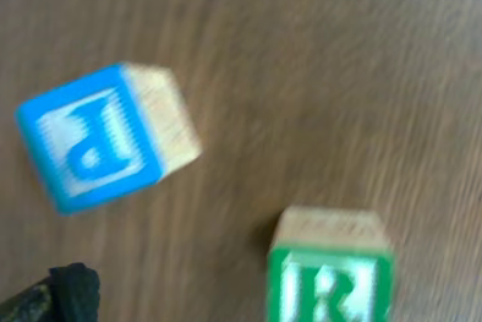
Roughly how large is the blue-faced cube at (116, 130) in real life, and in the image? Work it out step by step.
Real size ≈ 4.4 cm
Endpoints: (36, 162), (183, 105)
Apparent size = √((183 − 36)² + (162 − 105)²) = 158 px
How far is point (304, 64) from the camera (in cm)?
12.3
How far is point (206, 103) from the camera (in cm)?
12.8
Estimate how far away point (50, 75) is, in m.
0.131
